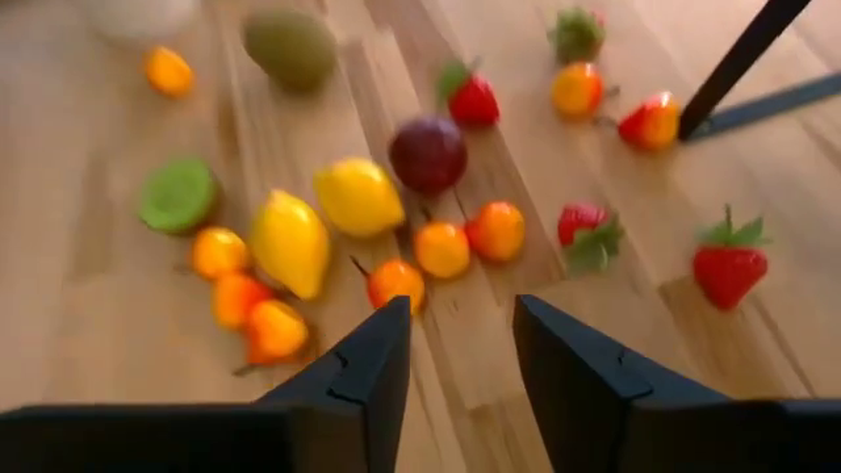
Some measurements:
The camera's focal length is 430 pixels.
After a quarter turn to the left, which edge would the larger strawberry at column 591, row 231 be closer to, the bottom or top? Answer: top
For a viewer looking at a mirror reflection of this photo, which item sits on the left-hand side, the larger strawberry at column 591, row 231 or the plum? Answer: the larger strawberry
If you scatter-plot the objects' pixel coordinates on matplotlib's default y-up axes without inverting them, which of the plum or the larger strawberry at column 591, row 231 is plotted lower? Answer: the plum
